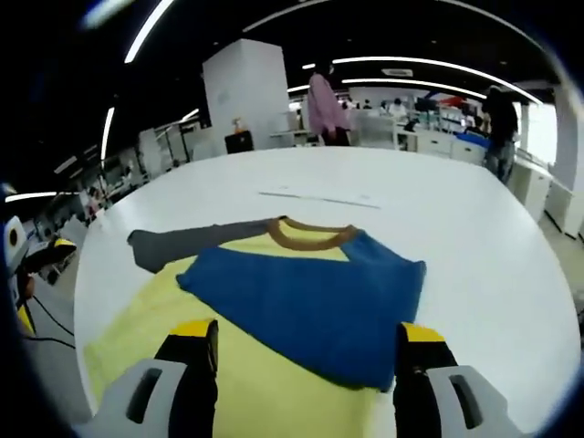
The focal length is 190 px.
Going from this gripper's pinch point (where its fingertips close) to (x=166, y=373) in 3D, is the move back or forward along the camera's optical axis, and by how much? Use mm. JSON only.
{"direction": "back", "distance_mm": 80}

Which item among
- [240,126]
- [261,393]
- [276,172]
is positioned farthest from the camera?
[240,126]

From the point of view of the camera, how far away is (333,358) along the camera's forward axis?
0.134 metres

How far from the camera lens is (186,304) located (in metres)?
0.199

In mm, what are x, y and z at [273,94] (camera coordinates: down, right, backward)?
(-2294, -475, -2539)

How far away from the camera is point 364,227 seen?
28.8 cm

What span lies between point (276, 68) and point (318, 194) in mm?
3451

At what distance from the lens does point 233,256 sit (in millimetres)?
255

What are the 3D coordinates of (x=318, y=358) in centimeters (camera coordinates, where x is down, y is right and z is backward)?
(10.2, 1.4, -13.6)

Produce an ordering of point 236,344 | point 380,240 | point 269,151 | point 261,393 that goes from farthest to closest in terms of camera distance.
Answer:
point 269,151 → point 380,240 → point 236,344 → point 261,393

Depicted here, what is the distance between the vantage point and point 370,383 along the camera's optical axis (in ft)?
0.355

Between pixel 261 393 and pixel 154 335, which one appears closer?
pixel 261 393

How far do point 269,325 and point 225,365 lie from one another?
0.060 metres

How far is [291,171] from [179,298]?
48.2 centimetres

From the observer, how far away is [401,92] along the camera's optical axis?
371.9 centimetres

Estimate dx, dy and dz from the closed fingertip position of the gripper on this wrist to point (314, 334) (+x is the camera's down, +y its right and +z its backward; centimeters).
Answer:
(3.3, -0.1, -2.7)

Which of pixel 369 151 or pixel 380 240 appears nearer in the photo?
pixel 380 240

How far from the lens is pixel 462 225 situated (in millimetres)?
247

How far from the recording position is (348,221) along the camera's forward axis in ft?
1.015

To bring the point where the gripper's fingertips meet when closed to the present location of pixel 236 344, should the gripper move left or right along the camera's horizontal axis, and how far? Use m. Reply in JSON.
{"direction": "left", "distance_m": 0.074}

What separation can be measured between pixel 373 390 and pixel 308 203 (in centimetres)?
32.9

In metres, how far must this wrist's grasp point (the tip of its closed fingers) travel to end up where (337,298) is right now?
0.061

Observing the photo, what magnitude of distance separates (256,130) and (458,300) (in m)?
2.992

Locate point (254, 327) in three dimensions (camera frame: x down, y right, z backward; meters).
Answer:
(0.090, -0.047, -0.169)

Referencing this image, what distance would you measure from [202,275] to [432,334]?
254 millimetres

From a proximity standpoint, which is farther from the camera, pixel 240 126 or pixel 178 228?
pixel 240 126

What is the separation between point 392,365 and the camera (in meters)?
0.113
